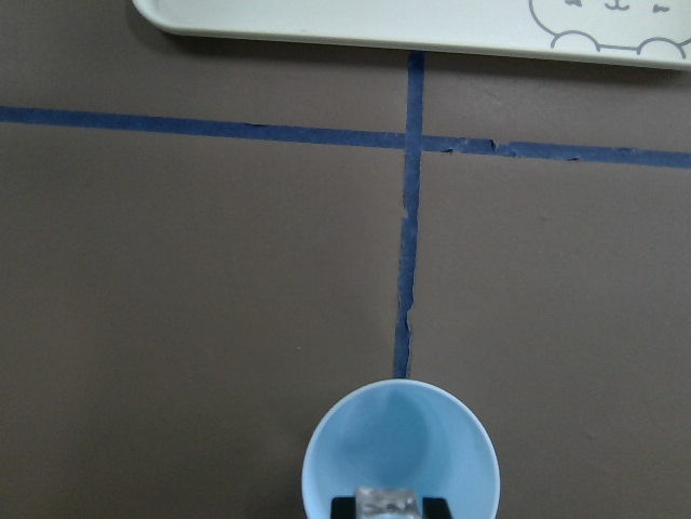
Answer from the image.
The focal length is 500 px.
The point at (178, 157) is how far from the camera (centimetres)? About 29.7 centimetres.
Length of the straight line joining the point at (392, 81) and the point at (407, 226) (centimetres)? About 9.0 centimetres.
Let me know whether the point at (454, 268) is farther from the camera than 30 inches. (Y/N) N.
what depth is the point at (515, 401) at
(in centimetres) About 28.0 centimetres.
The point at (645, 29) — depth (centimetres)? About 31.2 centimetres.
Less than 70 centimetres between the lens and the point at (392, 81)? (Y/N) Y.
